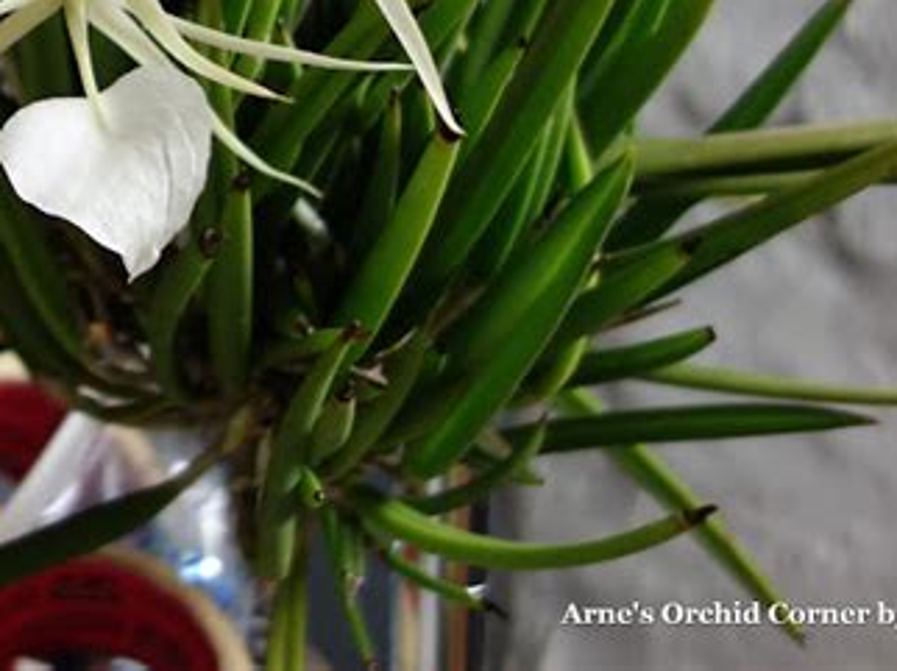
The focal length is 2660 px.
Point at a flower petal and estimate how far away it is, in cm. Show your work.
Position in the image: (115, 160)
Opposite edges: (4, 168), (207, 154)
Size in pixels = √((207 − 4)² + (168 − 154)²) = 203 px
Physical size ≈ 3.9 cm
Distance from the camera = focal length × physical size ÷ size in pixels = 2660 × 3.9 ÷ 203 = 51.1 cm
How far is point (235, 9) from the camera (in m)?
0.601
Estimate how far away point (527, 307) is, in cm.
60.9
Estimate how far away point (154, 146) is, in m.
0.510
